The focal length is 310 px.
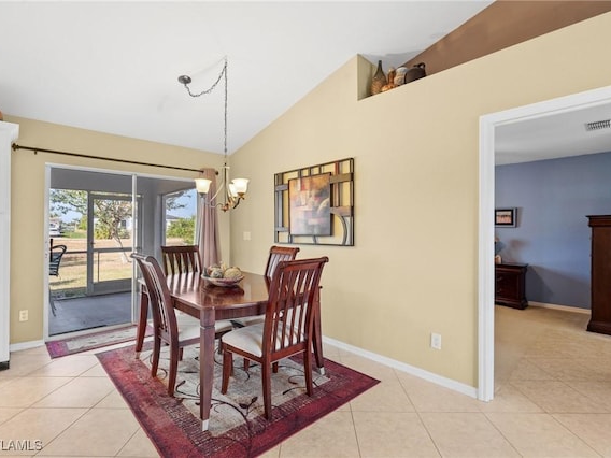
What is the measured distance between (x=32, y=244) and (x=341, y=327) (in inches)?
135

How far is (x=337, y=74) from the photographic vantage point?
3366mm

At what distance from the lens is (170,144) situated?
440 cm

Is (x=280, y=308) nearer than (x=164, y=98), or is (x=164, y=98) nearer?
(x=280, y=308)

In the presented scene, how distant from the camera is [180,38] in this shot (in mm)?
2645

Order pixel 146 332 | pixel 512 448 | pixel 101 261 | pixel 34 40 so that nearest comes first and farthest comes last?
1. pixel 512 448
2. pixel 34 40
3. pixel 146 332
4. pixel 101 261

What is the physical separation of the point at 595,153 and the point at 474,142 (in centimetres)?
369

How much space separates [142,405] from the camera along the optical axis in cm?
223

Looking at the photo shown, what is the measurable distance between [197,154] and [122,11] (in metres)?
2.42

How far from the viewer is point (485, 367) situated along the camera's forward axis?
7.48ft

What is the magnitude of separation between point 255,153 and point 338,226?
1.87 metres

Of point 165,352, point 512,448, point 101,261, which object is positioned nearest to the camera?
point 512,448

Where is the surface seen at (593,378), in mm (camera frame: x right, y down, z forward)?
(2460, 1282, 2605)

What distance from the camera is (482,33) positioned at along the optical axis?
2.82 m

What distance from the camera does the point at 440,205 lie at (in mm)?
2541

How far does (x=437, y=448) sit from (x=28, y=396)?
9.52ft

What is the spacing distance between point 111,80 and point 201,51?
0.97 m

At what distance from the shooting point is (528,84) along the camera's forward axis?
6.92 ft

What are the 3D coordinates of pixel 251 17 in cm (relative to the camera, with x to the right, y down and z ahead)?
(-44, -172, 255)

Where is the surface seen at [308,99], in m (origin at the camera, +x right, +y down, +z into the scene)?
(0.04, -1.54, 3.69)

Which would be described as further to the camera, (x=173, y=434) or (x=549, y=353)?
(x=549, y=353)

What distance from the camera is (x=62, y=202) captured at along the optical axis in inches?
149

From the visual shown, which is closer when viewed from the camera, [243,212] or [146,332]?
[146,332]
